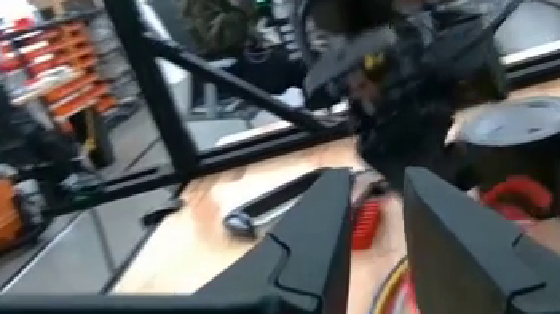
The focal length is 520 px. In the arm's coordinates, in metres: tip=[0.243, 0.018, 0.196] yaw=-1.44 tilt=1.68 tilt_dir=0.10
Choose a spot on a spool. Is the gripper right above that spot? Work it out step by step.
Spool: pixel (506, 157)
Spot straight below the gripper: below the image
Error right in the image: about 0.102 m
Error up in the image: about 0.298 m
Image right, in the arm's axes = (cos(yaw), sin(yaw)) = (cos(-1.44), sin(-1.44)) = (0.130, -0.991)
Image up, in the arm's axes = (-sin(yaw), cos(yaw)) = (0.991, 0.130)
Move = error right * image right + error up * image up = 0.102 * (0.130, -0.991) + 0.298 * (0.991, 0.130) = (0.309, -0.062) m
Goal = tip + move = (0.243, 0.018) + (0.309, -0.062) = (0.552, -0.044) m
Length of the move = sqrt(0.309^2 + (-0.062)^2) = 0.315 m
Lined up (within 0.02 m)? 0.315 >= 0.02, so no
